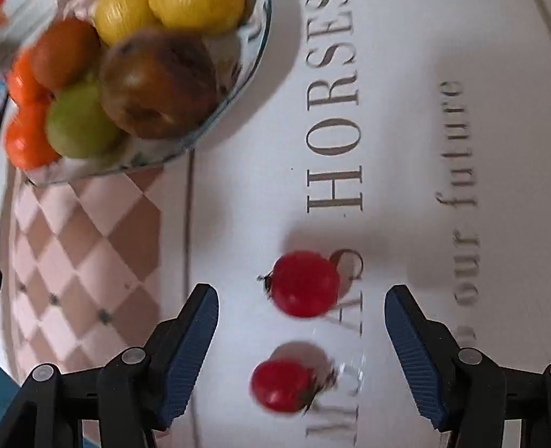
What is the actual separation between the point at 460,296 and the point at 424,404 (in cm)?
8.1

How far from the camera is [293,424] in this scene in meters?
0.158

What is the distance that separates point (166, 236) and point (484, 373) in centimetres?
18.4

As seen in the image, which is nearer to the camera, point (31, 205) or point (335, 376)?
point (335, 376)

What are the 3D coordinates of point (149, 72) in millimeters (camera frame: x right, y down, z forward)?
(-58, -68, 131)

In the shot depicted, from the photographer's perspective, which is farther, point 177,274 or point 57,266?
point 57,266

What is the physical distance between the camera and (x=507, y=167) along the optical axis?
0.127 meters

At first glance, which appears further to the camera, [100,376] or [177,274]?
[177,274]

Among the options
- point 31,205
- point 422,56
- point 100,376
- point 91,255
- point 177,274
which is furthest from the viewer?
point 31,205

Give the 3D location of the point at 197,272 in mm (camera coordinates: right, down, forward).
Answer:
(-46, 28, 189)

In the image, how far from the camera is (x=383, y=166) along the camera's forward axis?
5.98 inches

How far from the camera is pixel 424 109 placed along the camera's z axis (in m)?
0.145

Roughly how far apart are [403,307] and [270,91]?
141mm

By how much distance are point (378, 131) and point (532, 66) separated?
9.8cm

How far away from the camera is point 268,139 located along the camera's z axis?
17.8 cm

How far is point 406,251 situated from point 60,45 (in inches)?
9.42

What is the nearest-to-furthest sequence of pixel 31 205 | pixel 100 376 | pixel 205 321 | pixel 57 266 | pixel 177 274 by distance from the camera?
pixel 100 376, pixel 205 321, pixel 177 274, pixel 57 266, pixel 31 205

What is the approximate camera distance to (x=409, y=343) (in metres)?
0.084

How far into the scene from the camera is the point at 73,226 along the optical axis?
0.806ft

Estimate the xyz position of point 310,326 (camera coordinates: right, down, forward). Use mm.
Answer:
(17, 51, 160)

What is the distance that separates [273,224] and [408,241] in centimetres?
6.9

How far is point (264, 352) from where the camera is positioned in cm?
16.8

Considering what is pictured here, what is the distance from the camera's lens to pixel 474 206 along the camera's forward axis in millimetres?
133
